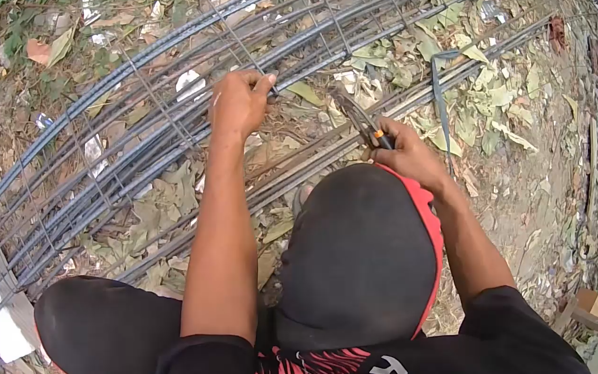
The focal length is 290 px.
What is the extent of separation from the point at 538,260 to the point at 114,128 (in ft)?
4.733

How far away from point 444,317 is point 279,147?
65.2cm

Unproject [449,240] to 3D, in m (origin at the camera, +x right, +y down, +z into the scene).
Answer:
(0.222, 0.081, 0.387)

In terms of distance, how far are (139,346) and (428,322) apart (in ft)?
2.396

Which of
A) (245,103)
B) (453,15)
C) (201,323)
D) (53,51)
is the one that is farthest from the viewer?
(453,15)

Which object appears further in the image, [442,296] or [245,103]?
[442,296]

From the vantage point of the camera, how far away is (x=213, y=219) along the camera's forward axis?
0.318 m

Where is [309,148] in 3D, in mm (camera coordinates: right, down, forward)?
(22, -76, 581)

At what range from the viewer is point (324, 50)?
55.1 cm

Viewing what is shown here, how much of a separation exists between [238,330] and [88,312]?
15.6 cm

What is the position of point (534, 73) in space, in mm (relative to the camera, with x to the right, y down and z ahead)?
(847, -390, 727)

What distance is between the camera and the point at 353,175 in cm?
20.8

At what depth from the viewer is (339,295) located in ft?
0.566

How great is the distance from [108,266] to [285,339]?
454 mm

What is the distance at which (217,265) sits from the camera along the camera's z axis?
298mm

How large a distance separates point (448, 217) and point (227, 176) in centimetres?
30.8

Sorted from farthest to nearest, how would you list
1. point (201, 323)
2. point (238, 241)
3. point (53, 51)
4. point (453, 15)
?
1. point (453, 15)
2. point (53, 51)
3. point (238, 241)
4. point (201, 323)

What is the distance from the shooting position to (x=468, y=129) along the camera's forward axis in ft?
2.172

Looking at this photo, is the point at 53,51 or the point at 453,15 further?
the point at 453,15

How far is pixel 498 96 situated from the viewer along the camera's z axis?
2.242 ft

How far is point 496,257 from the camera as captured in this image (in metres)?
0.333

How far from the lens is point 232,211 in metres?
0.328
